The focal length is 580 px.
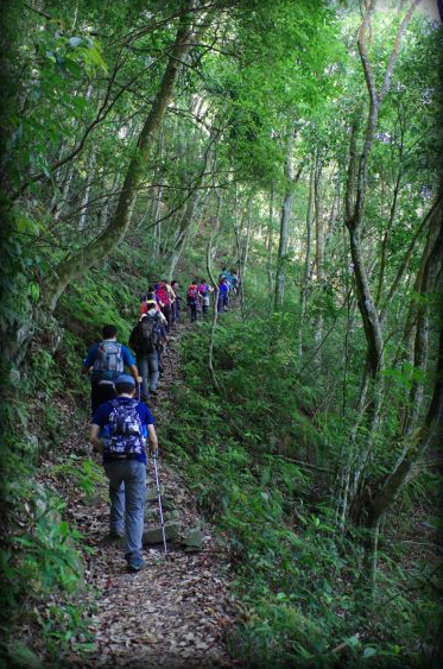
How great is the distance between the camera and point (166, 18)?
26.1 ft

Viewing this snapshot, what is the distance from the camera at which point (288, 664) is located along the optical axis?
4413mm

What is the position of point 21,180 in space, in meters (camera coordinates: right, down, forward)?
(-1.76, -1.36, 5.07)

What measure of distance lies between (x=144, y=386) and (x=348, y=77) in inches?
336

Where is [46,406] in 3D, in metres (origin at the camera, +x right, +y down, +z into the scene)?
(-2.61, 1.08, 8.67)

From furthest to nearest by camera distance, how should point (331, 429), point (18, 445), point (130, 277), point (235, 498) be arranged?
point (130, 277)
point (331, 429)
point (235, 498)
point (18, 445)

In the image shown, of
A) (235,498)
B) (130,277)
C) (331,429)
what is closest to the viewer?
(235,498)

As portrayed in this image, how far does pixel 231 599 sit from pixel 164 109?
757cm

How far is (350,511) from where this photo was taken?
951cm

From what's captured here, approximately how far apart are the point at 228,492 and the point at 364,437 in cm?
244

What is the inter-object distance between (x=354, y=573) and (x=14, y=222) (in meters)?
6.51

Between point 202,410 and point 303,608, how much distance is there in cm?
657

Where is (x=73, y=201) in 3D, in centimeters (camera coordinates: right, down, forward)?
(-390, -350, 1516)

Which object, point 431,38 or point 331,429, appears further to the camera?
point 331,429

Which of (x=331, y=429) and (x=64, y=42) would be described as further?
(x=331, y=429)

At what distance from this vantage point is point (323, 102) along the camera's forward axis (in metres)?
9.87

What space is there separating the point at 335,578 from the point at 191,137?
17.5 meters

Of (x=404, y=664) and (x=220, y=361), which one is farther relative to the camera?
(x=220, y=361)

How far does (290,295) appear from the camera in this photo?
25763mm

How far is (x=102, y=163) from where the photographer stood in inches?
401

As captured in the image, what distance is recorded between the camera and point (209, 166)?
16219 millimetres

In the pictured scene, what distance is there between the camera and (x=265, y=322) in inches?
633

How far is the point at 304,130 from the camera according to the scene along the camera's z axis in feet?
47.0
